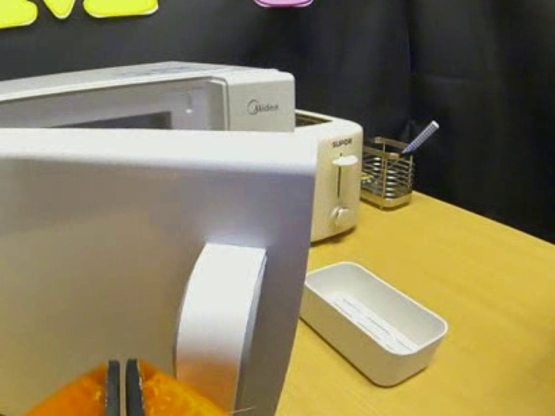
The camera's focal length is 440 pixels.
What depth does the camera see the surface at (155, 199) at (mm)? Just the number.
135

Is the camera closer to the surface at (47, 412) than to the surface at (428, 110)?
yes

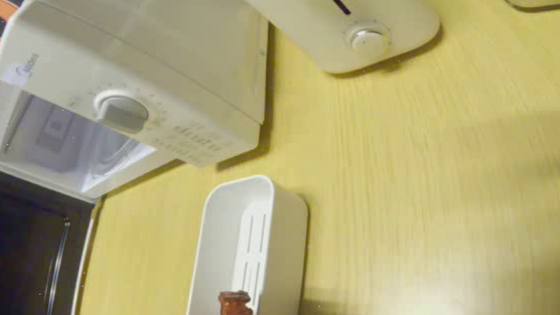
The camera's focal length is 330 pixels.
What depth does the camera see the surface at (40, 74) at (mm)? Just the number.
183

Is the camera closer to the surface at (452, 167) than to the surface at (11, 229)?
yes

